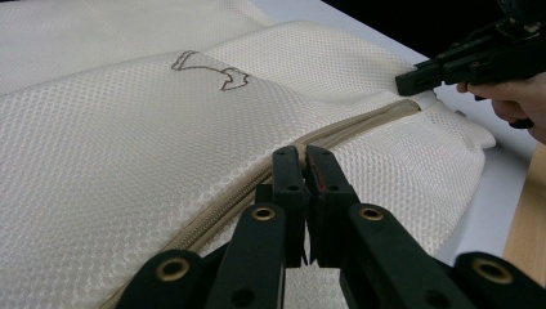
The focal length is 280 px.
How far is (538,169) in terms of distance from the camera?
0.335m

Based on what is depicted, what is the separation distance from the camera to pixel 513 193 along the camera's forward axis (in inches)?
11.67

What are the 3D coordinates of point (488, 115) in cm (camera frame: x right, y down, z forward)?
(30.2, -5.5, 38.8)

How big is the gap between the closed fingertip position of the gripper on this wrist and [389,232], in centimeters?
5.2

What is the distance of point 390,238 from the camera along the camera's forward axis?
0.208 ft

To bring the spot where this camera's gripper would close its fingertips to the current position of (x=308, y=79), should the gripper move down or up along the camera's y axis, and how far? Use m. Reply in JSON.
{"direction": "up", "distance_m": 0.090}

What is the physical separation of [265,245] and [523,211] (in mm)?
338

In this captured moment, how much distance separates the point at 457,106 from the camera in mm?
384

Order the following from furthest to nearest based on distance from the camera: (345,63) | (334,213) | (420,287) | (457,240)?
(345,63), (457,240), (334,213), (420,287)

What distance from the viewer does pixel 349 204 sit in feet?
0.263

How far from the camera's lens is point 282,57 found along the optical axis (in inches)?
12.21

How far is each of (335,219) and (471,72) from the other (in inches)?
10.59

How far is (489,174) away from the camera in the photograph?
1.011 ft

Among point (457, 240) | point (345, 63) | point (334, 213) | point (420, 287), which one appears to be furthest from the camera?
point (345, 63)

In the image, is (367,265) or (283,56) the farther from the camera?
(283,56)

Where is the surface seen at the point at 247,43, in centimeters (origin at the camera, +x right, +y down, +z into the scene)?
(-2.8, -12.3, 30.7)

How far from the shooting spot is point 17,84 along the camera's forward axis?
239mm

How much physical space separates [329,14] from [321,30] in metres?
0.217

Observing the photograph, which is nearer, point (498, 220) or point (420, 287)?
point (420, 287)

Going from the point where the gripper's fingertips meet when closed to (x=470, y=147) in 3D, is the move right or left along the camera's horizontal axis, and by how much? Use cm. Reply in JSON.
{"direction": "right", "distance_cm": 18.1}

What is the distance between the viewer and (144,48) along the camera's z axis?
1.032ft

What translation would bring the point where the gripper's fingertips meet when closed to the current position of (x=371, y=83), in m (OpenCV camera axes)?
(0.099, -0.087, 0.194)

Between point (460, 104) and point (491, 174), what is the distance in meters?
0.123

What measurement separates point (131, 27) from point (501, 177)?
18.25 inches

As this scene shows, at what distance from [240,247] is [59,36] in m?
0.351

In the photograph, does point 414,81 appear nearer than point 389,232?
No

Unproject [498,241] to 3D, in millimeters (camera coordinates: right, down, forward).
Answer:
(201, 77, 247)
